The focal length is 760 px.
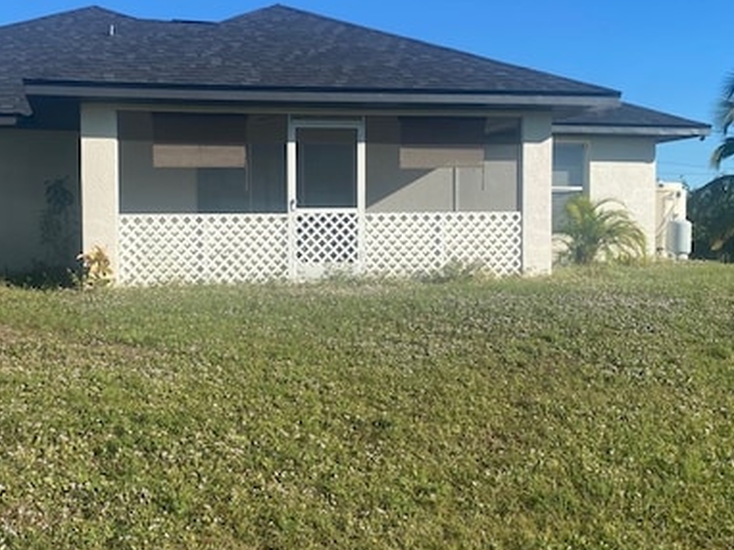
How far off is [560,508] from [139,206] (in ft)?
35.8

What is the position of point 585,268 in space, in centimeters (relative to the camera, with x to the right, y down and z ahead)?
(374, -12, 1379)

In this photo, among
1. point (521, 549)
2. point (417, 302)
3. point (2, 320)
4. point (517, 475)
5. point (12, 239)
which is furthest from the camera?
point (12, 239)

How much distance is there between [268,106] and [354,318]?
4.51m

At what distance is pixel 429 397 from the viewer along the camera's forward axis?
18.2ft

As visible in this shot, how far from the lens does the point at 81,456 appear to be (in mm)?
4281

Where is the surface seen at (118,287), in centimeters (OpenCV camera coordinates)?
(-349, 17, 1033)

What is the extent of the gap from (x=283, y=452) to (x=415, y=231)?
7.81m

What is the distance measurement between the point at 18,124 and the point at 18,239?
2006 millimetres

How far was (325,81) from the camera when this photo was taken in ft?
36.5

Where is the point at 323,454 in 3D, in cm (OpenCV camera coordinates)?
(-27, 108, 457)

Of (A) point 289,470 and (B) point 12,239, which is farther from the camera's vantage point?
(B) point 12,239

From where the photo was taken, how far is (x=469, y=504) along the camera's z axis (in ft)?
13.6

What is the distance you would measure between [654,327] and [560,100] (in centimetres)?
517

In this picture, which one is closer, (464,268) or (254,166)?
(464,268)

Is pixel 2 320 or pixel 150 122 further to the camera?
pixel 150 122

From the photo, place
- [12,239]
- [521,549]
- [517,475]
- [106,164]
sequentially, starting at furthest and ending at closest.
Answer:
[12,239], [106,164], [517,475], [521,549]

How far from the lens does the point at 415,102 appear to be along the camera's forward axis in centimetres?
1133

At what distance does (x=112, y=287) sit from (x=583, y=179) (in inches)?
389

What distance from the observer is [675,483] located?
4.49 m

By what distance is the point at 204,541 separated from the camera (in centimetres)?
360

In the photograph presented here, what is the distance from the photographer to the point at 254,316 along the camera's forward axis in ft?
26.2

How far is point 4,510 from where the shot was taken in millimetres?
3674
